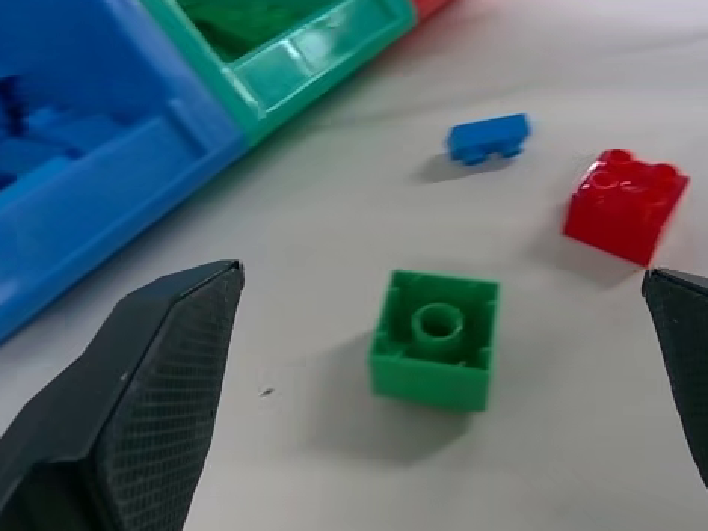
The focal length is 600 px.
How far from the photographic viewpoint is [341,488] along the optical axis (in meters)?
0.156

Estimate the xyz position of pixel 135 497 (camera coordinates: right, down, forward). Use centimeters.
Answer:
(-2.3, 2.5, 6.5)

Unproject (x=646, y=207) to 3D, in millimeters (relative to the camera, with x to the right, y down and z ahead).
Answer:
(97, -19, 190)

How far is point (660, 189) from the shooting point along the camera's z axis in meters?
0.196

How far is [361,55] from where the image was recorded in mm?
265

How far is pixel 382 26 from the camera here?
0.913 feet

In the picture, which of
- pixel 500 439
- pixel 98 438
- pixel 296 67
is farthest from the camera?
pixel 296 67

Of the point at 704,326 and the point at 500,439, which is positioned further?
the point at 500,439

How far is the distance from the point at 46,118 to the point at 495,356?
210 millimetres

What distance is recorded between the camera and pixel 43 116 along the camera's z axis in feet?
0.852

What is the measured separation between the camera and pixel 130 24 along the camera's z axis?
20.1 cm

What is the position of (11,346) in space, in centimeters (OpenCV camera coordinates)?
(-10.8, 2.6, 19.8)

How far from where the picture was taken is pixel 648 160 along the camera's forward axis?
227mm

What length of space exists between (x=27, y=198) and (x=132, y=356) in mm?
136

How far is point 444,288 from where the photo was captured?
6.76 inches

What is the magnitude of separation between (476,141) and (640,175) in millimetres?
66

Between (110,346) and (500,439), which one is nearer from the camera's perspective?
(110,346)

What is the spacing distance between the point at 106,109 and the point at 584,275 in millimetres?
192

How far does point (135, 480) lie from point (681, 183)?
0.645 feet

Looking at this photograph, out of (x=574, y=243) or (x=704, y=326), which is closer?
(x=704, y=326)

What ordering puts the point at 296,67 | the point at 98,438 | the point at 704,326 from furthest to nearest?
the point at 296,67 > the point at 704,326 > the point at 98,438

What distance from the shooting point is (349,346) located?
0.609 feet

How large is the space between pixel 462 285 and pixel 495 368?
2.8 centimetres
